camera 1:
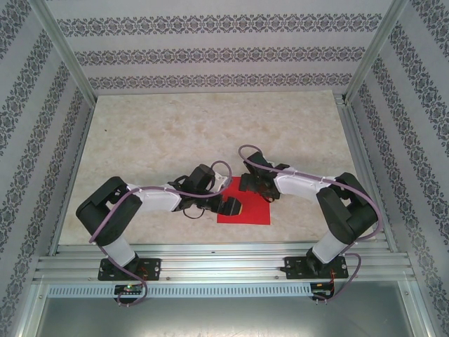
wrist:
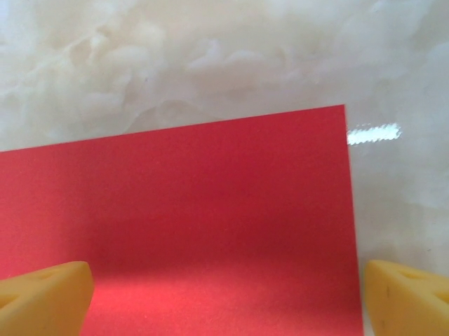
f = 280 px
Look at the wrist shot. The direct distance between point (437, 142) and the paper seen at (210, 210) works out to 76 millimeters.
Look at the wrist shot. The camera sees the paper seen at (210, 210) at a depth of 97 millimeters.
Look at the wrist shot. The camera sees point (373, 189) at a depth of 89 millimeters.
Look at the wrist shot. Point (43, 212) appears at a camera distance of 106 millimeters.
